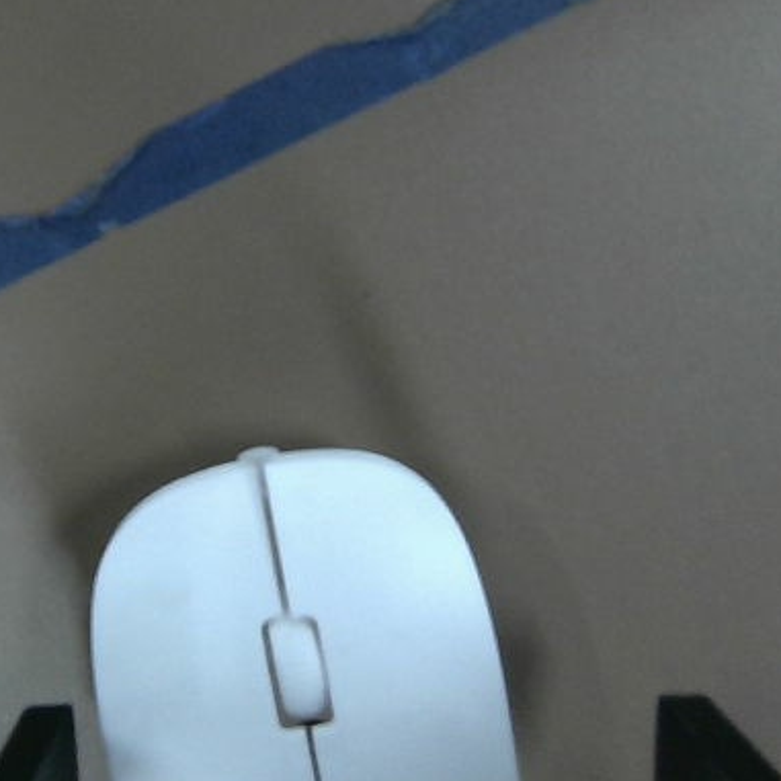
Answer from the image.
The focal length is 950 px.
> To point the jaws dead-on at the mouse, how much should they move horizontally and vertically in the gripper frame in mm?
11 mm to the left, 19 mm up.
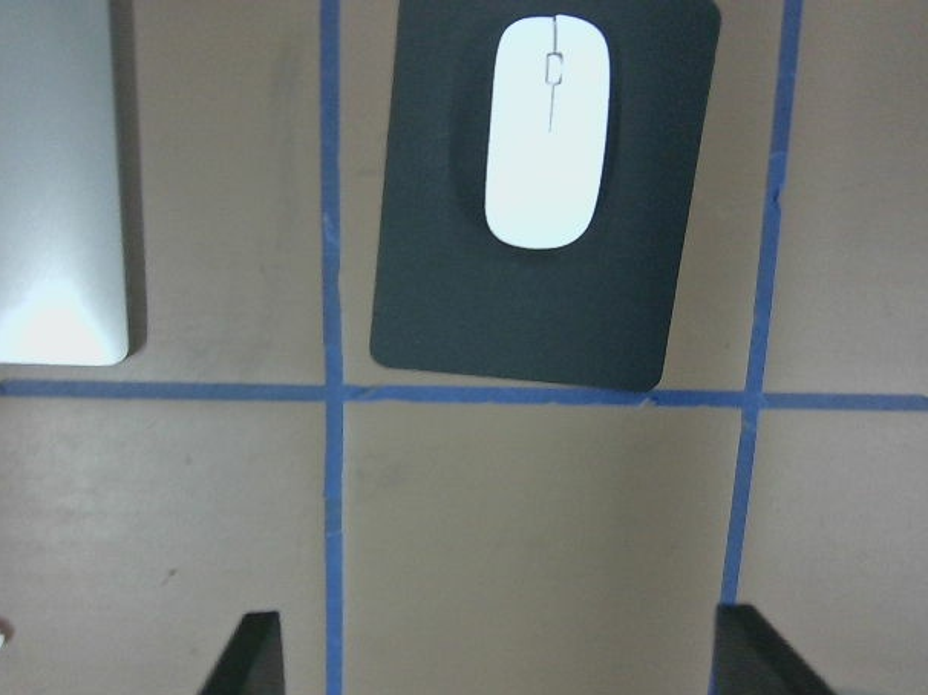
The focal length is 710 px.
> To point the jaws dead-on at the mouse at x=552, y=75, how much should they move horizontally and vertically in the gripper frame?
A) 41 mm to the left, 183 mm down
B) 41 mm to the left, 183 mm up
C) 41 mm to the right, 183 mm down
D) 41 mm to the right, 183 mm up
D
